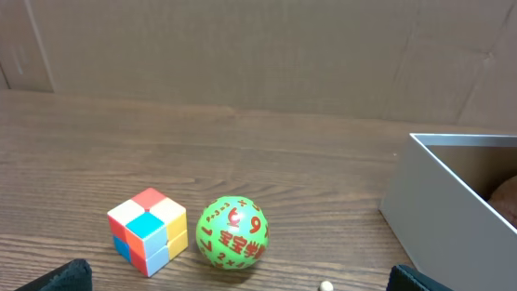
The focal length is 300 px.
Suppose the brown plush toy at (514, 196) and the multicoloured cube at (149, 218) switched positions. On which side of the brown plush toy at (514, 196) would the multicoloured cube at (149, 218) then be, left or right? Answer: Right
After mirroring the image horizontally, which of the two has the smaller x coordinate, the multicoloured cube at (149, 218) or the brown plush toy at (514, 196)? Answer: The brown plush toy
